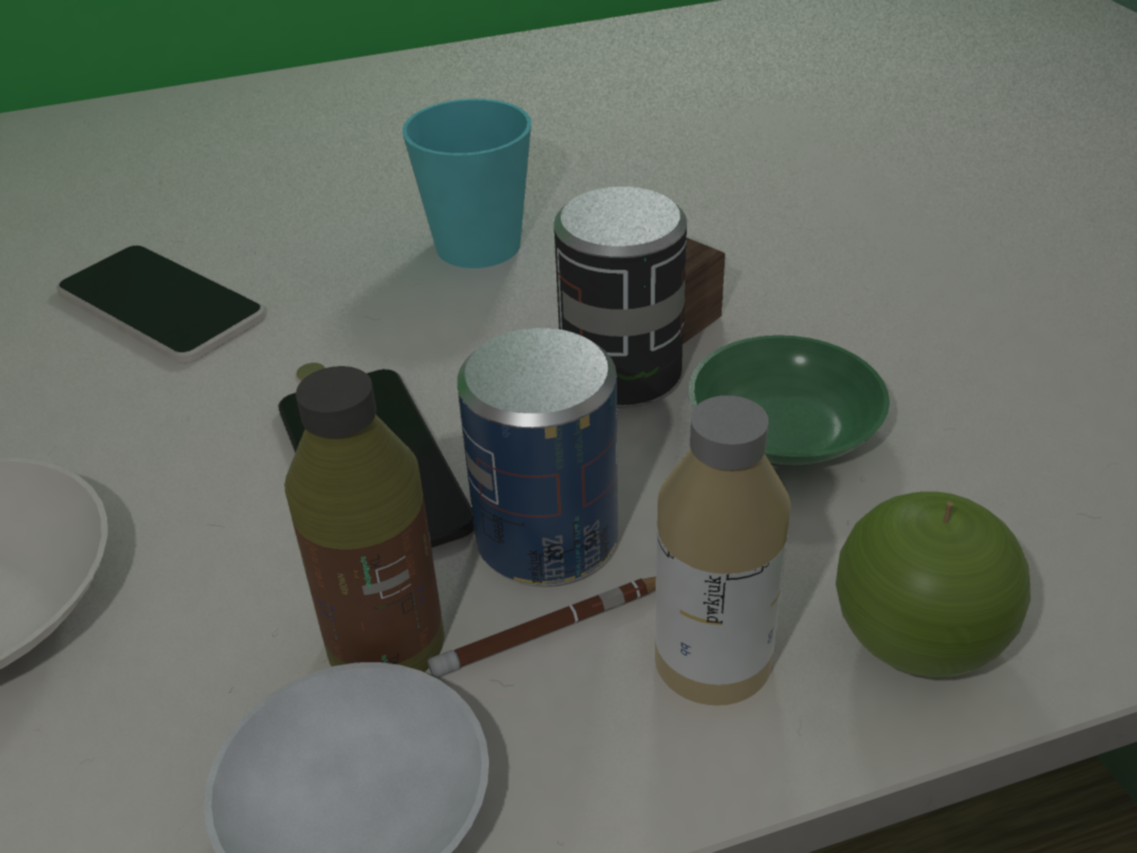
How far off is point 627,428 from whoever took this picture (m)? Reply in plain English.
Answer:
Around 0.673 m.
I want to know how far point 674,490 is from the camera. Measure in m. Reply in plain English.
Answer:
Roughly 0.469 m.
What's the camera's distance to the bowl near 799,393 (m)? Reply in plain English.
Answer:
Maybe 0.686 m.
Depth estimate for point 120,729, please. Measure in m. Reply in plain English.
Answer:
The camera is 0.523 m from point 120,729.
